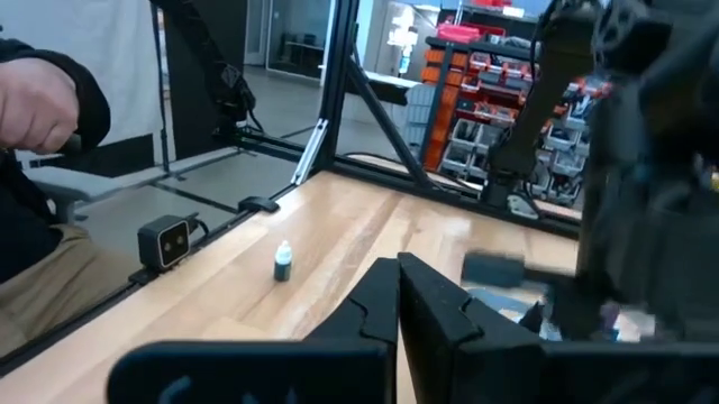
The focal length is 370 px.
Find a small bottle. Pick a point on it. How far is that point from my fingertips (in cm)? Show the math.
Where the fingertips would meet: at (398, 268), depth ≈ 10.9 cm
Small bottle: at (283, 256), depth ≈ 40.8 cm
Forward = object depth − fingertip depth = 40.8 − 10.9 = 29.9 cm
Right of the fingertips ≈ -9.8 cm
Down from the fingertips ≈ 3.8 cm
Straight-line distance = √(forward² + right² + down²) = √(29.9² + (-9.8)² + 3.8²) = 31.7 cm
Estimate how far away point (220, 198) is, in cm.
237.6
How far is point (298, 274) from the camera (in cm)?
43.7
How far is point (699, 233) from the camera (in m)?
0.14
